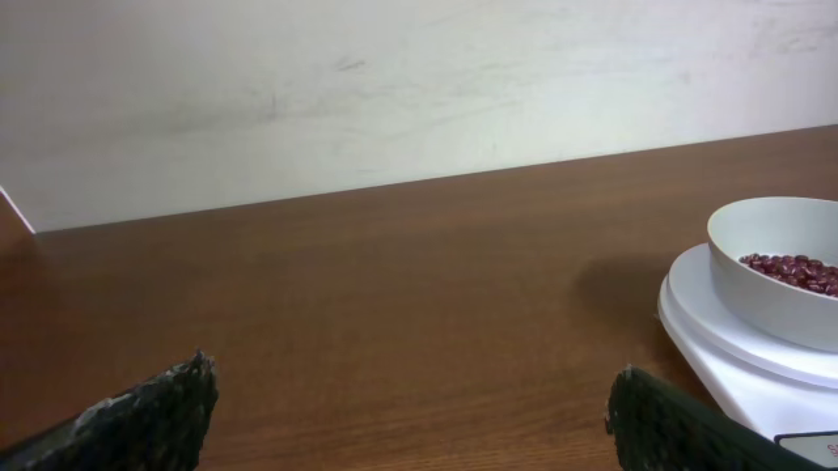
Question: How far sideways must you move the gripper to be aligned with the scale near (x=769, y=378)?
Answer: 8.2 in right.

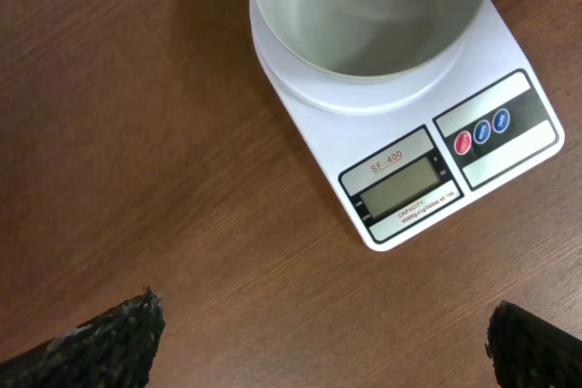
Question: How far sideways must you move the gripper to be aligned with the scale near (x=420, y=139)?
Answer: 2.4 in right.

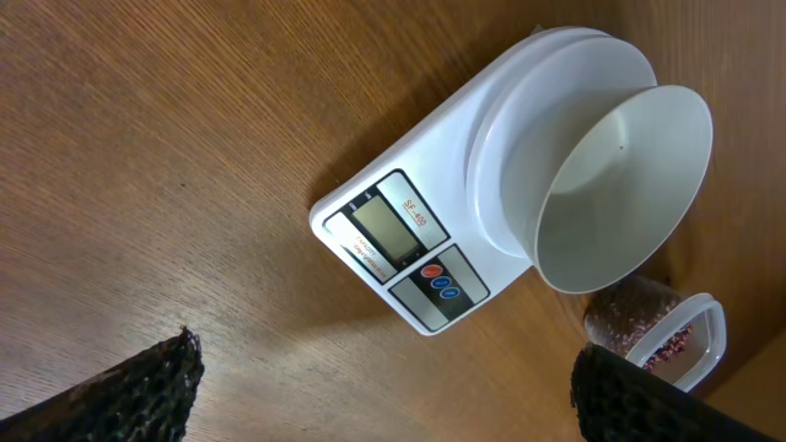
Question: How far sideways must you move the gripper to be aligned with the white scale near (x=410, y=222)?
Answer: 0.4 in right.

